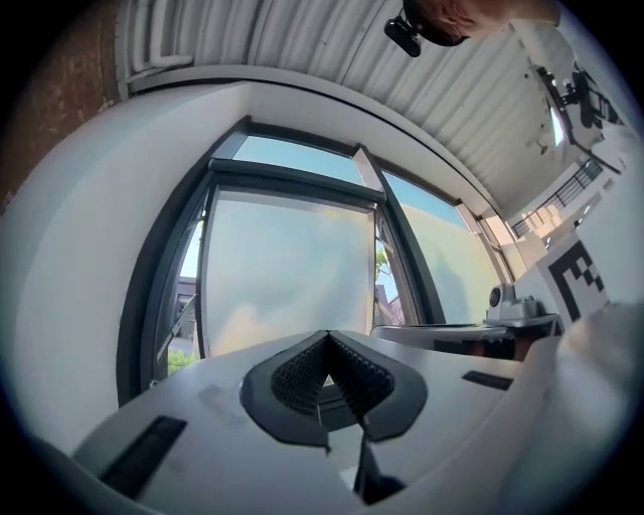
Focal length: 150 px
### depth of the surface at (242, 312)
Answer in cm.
56.2

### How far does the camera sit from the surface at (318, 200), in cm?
69.6

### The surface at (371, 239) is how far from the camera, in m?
0.780

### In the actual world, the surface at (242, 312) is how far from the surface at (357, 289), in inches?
21.6

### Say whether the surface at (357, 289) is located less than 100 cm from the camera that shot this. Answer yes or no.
Yes.

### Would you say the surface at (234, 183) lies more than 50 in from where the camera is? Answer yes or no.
No.

